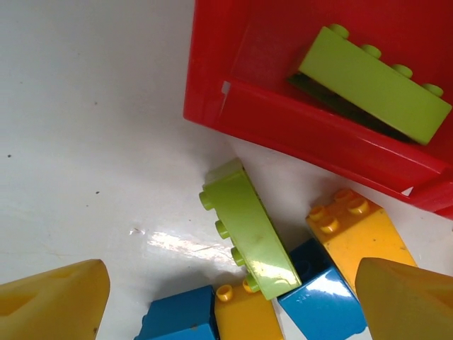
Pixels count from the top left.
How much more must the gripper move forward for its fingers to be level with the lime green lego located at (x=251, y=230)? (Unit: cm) 3.2
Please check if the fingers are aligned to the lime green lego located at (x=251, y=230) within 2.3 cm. yep
